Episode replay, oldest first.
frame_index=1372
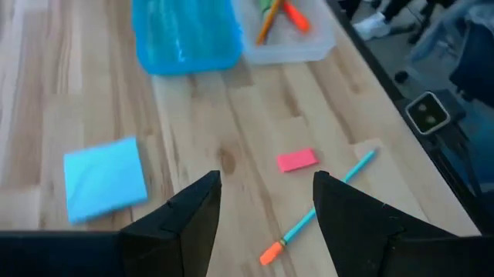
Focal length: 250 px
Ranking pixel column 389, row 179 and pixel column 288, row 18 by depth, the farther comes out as pixel column 288, row 18.
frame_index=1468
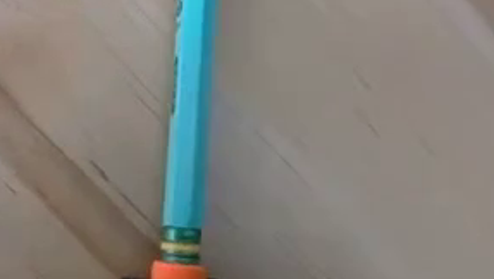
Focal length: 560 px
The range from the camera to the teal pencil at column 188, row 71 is 4.1in.
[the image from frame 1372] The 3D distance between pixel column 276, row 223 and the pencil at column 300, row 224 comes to 1.0in.
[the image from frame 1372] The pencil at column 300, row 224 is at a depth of 10.5in.
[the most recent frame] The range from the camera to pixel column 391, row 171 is 4.8in.
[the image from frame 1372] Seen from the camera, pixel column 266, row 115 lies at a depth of 13.0in.
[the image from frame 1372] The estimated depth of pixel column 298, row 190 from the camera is 11.4in.
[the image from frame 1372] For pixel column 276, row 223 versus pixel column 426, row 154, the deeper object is pixel column 426, row 154.
